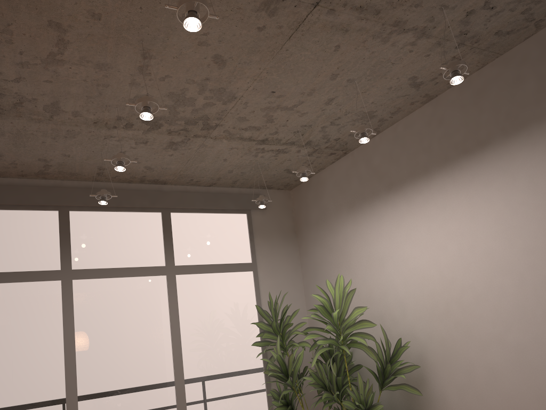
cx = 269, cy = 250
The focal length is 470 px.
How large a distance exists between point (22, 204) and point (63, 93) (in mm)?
1714

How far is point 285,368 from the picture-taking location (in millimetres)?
4452

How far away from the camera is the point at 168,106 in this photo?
3485 millimetres

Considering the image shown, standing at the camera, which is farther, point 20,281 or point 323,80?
point 20,281

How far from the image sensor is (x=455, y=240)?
12.2 ft

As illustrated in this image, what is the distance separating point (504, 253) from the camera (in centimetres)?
334

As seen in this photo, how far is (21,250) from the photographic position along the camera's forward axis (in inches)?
173

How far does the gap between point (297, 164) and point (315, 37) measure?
221cm

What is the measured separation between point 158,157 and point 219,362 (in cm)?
222

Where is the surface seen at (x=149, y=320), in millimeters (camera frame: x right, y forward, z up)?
(-1230, 4799, -706)

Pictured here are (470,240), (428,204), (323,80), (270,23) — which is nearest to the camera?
(270,23)

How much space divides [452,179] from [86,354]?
142 inches

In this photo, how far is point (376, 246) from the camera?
14.9ft

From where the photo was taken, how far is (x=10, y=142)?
3.76m

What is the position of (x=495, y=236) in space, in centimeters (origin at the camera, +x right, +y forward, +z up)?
(163, 340, 10)

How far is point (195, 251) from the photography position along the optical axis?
5178 millimetres

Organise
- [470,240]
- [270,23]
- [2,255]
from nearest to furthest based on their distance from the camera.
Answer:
[270,23], [470,240], [2,255]

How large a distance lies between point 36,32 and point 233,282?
3.28 metres

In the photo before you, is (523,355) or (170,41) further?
(523,355)

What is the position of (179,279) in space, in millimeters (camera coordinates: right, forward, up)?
(-959, 5033, -307)

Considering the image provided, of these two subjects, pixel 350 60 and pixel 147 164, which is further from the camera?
pixel 147 164

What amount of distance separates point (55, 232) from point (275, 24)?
3.03m

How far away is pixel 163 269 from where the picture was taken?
4.97 metres
